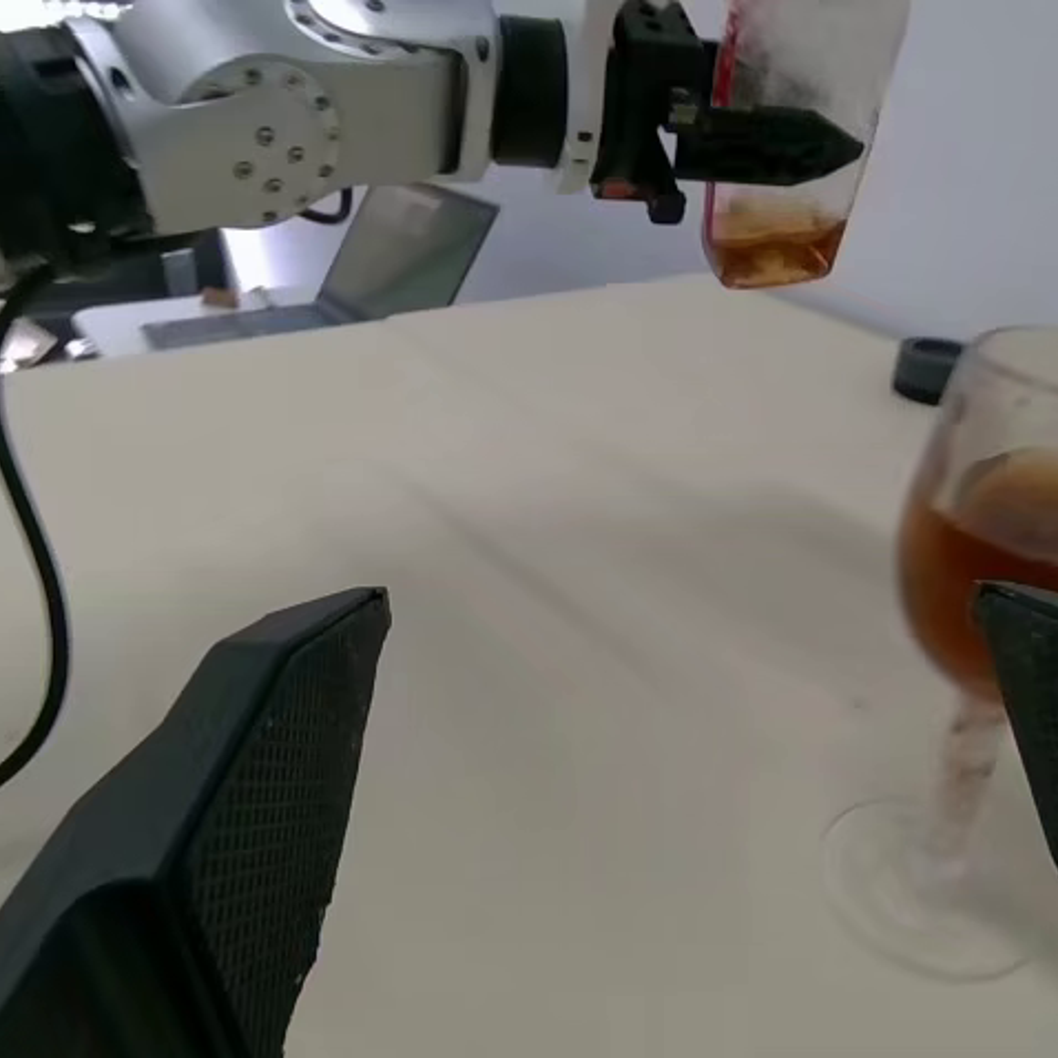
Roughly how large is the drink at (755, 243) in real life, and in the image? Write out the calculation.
Actual size ≈ 5.6 cm
Edge pixels: (709, 243), (839, 243)
Size in the image = 839 - 709 = 130 px
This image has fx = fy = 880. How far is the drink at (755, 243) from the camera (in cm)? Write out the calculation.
Distance from the camera = focal length * actual size / size in the image = 880 * 5.6 / 130 = 37.9 cm
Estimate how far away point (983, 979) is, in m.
0.25
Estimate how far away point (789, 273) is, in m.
0.37
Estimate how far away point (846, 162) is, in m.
0.34
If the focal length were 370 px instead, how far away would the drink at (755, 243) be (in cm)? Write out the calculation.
Distance from the camera = focal length * actual size / size in the image = 370 * 5.6 / 130 = 15.9 cm
